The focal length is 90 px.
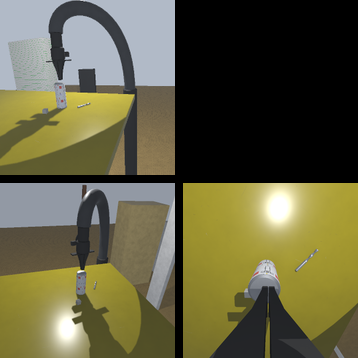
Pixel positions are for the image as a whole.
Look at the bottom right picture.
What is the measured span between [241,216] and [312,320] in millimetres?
406

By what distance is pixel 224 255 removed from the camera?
258mm

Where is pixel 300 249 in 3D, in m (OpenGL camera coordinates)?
(0.084, 0.061, -0.256)

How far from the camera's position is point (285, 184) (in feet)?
0.694

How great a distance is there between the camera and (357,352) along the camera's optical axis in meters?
1.722

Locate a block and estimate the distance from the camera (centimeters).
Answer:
(246, 293), 27.1 centimeters

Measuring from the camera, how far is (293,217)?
232 millimetres

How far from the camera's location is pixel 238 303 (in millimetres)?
305

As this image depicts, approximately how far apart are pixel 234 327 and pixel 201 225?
13.62 inches

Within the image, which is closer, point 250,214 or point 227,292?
point 250,214

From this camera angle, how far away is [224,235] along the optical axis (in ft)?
0.794

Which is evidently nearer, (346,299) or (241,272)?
(241,272)

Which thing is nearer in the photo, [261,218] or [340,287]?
[261,218]

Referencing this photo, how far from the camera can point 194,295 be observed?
0.963 ft

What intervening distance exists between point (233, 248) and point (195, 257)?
0.376 feet

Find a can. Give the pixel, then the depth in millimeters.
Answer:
(263, 279), 136 millimeters

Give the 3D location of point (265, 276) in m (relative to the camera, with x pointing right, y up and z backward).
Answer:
(-0.008, -0.009, -0.137)

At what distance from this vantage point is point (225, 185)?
0.210 m

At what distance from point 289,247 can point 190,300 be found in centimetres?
36.3
